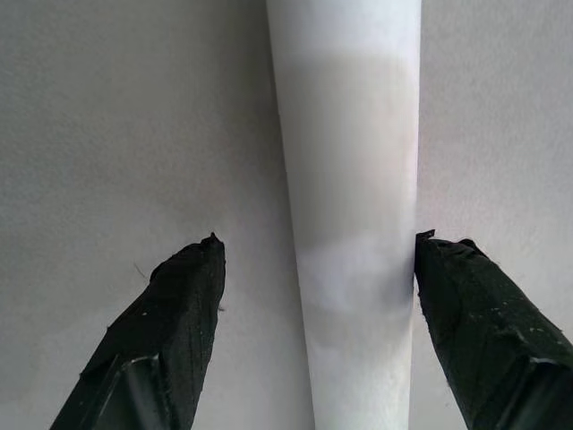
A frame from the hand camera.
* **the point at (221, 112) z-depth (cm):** 10
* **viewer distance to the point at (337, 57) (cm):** 7
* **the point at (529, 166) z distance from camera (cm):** 12
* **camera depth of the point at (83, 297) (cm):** 13
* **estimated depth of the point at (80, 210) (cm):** 11
